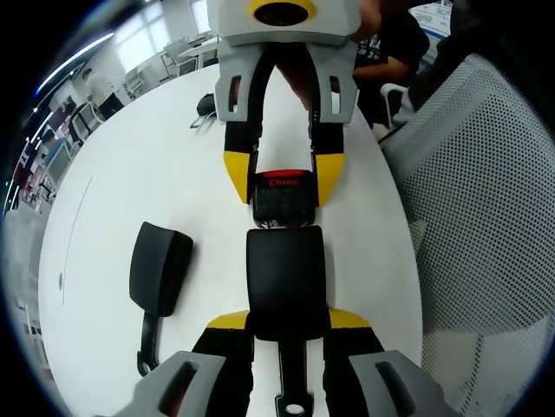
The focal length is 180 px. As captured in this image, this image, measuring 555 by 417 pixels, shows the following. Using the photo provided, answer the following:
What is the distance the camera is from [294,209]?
0.135 meters

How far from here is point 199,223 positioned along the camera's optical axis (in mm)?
157

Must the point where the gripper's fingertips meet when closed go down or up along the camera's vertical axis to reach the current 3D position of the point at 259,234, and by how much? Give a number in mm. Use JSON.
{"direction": "up", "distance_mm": 50}

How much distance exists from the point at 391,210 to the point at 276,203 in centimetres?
10.6

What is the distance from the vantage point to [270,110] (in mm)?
221

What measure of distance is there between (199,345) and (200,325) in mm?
68

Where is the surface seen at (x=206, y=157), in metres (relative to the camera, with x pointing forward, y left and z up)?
(0.191, 0.093, 0.075)

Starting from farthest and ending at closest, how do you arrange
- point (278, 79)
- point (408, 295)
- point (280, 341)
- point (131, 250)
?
point (278, 79), point (131, 250), point (408, 295), point (280, 341)

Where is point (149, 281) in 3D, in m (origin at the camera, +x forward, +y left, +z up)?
(0.110, 0.108, -0.047)

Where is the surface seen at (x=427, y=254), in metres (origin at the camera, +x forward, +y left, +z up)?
(0.149, -0.147, -0.034)

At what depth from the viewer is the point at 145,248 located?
0.389 ft

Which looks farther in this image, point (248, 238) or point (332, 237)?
point (332, 237)

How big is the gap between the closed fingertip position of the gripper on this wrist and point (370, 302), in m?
0.062

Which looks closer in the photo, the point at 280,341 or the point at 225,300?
the point at 280,341

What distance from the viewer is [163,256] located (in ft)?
0.380

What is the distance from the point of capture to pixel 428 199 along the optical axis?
147 mm

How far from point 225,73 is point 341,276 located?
0.569 feet

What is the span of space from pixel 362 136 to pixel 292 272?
0.182 metres

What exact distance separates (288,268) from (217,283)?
68mm

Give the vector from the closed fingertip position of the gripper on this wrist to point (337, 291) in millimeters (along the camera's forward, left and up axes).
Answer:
(12, -35, 6)

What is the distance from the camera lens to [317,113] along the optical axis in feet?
0.351

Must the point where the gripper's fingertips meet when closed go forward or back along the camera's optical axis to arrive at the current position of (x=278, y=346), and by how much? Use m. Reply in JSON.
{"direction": "back", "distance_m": 0.018}

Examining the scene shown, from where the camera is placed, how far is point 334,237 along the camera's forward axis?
145 millimetres

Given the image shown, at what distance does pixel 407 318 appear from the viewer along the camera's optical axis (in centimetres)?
11.1

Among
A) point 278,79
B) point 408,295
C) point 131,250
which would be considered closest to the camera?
point 408,295

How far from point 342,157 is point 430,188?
0.361ft

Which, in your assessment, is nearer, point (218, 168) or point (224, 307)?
point (224, 307)
